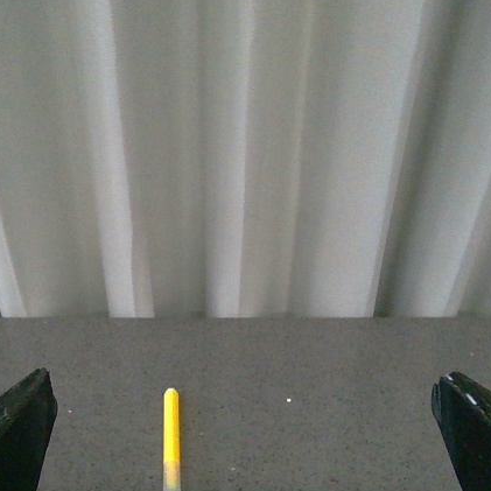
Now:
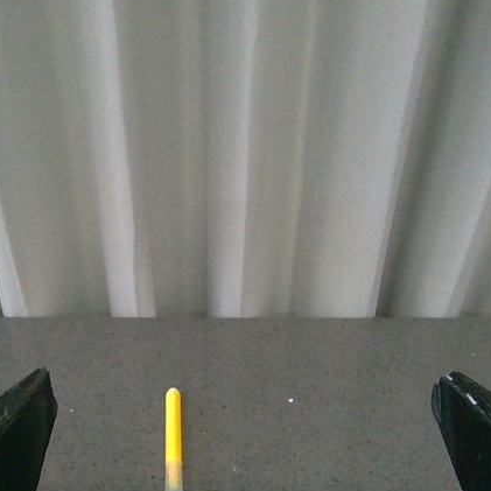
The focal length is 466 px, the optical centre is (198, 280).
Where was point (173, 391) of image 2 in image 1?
[171, 391]
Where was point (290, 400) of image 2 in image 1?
[289, 400]
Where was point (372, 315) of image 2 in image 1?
[370, 315]
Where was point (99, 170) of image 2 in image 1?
[97, 171]
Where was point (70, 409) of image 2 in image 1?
[68, 410]
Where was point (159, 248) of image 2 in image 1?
[157, 249]
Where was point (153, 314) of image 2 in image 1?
[151, 314]
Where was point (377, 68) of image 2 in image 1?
[374, 68]
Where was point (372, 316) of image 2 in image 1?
[370, 316]
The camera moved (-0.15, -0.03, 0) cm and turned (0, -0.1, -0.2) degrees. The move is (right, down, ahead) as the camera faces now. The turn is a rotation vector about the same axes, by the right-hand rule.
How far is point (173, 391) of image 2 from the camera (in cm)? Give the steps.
Same point in image 1: (171, 391)
Lens distortion: small
Corrected for the turn = (171, 391) rotated by (0, 0.1, 0.2) degrees = (171, 391)
Parallax in x = 171 - 173 = -2 px, too small to triangulate
Depth: about 49.9 cm
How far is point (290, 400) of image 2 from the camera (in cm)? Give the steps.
Same point in image 1: (289, 400)
Lens distortion: small
Corrected for the turn = (289, 400) rotated by (0, 0.1, 0.2) degrees = (289, 400)
Parallax in x = 289 - 290 = -1 px, too small to triangulate
Depth: about 50.2 cm
